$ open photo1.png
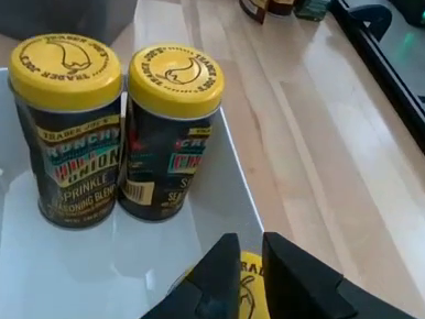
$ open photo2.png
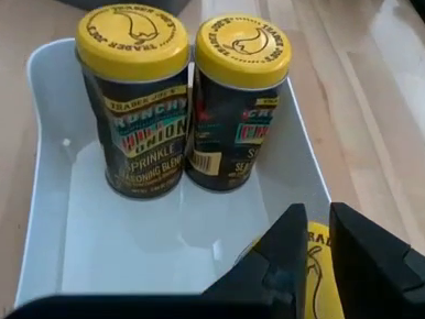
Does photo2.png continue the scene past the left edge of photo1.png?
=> yes
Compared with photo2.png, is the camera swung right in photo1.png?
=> yes
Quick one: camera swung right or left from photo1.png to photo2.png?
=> left
